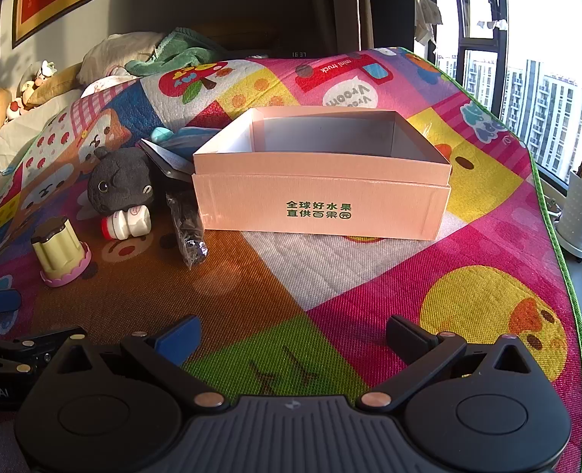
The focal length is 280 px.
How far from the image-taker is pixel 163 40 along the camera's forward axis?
782 mm

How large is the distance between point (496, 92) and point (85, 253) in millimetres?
2937

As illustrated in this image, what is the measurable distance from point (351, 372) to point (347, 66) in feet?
1.473

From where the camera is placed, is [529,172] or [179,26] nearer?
[529,172]

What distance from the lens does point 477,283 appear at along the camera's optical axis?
17.7cm

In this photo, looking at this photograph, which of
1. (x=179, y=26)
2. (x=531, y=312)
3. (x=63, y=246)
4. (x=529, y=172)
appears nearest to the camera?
(x=531, y=312)

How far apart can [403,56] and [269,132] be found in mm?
324

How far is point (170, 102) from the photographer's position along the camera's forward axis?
424 millimetres

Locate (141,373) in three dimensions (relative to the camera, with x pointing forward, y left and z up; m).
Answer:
(0.068, 0.044, -0.039)

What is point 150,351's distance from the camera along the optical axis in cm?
7.4

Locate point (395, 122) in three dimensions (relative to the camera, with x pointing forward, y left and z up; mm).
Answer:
(337, -137, 151)

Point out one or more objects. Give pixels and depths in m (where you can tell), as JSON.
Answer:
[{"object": "white pot", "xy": [578, 220]}, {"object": "dark wrapped packet", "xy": [185, 228], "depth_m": 0.210}, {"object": "black plush cat", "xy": [119, 183], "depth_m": 0.217}, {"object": "open pink cardboard box", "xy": [318, 198], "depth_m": 0.208}, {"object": "red cap", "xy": [105, 229], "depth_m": 0.214}]

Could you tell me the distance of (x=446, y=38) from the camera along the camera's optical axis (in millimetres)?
2290

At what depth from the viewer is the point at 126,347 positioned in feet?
0.242

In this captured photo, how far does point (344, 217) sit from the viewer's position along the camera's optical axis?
0.216 m

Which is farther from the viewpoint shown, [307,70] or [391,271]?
[307,70]

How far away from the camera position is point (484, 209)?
0.889 ft

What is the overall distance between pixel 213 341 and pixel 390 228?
0.508 feet
